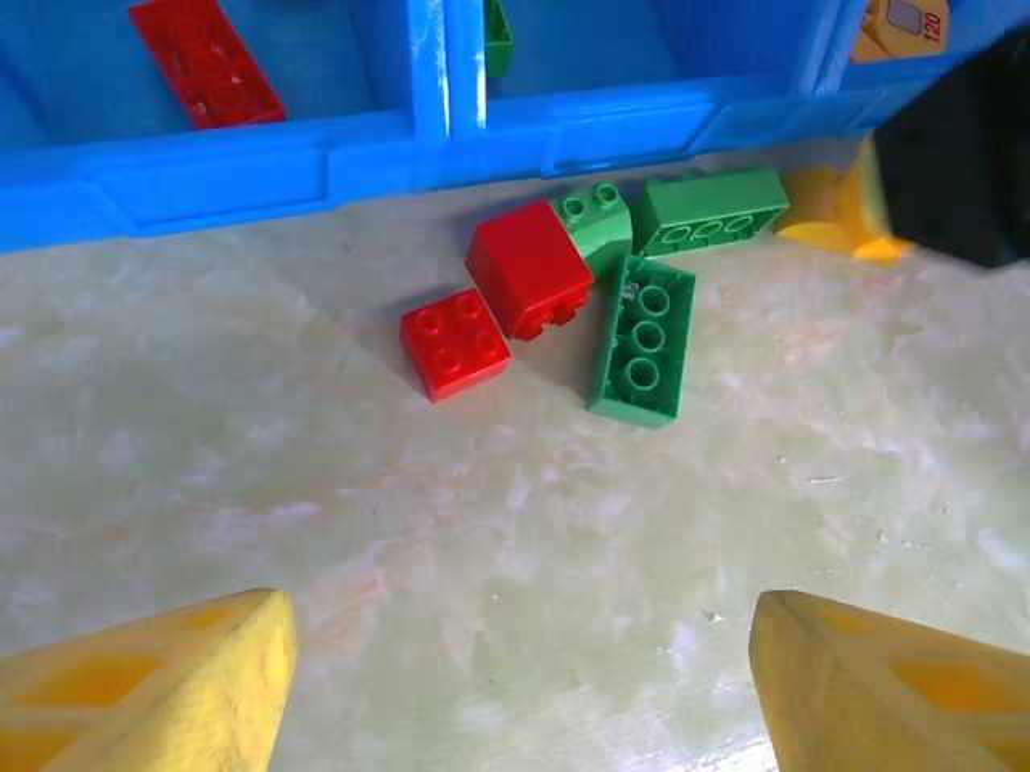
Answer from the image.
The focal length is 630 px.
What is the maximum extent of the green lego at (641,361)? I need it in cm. About 6.6 cm
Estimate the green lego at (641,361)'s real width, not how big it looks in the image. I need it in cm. About 3.4 cm
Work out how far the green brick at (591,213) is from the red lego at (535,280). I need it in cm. About 4.1 cm
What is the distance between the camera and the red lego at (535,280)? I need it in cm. About 23.5 cm
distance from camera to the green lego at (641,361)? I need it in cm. About 24.5 cm
